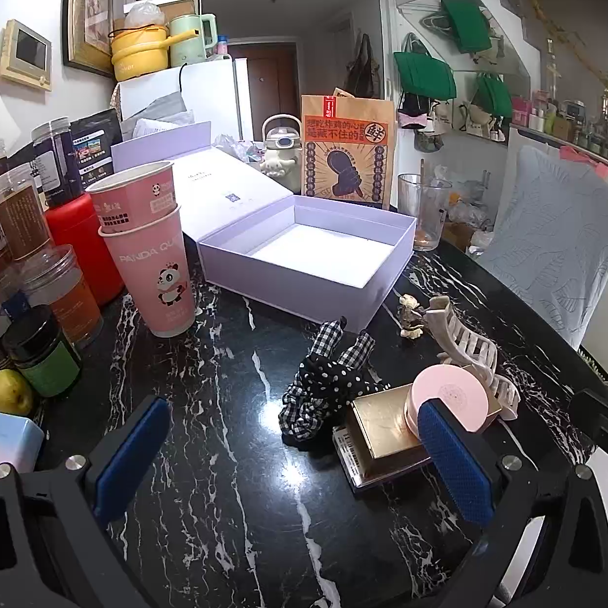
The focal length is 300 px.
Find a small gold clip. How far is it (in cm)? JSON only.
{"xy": [409, 315], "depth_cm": 28.0}
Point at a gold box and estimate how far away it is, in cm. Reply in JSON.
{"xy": [382, 427], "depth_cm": 16.0}
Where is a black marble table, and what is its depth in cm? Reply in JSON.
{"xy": [214, 470], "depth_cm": 19.5}
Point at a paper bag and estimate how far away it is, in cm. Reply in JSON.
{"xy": [346, 151], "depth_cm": 43.7}
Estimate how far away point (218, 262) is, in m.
0.361
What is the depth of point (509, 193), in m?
1.319
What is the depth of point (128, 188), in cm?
20.2
